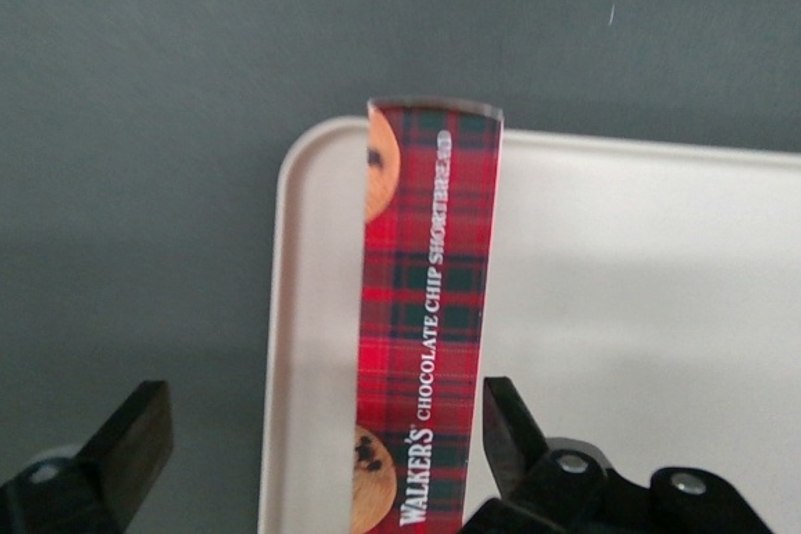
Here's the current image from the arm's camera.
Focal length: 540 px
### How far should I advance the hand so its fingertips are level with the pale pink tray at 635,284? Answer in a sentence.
The approach-axis offset between the TCP and the pale pink tray at 635,284 is 8.5 cm.

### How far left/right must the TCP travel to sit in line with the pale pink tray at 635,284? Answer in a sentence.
The lateral offset of the pale pink tray at 635,284 from the gripper fingertips is 13.9 cm right.

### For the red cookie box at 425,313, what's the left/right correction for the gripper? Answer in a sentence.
The TCP must translate sideways to align with the red cookie box at 425,313, by 2.9 cm right.

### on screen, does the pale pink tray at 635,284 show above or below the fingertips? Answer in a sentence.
In the picture, the pale pink tray at 635,284 is above the fingertips.

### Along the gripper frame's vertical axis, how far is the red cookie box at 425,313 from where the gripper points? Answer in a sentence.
In the eye-in-hand camera, the up/down gap between the gripper's aim and the red cookie box at 425,313 is 2.9 cm up.

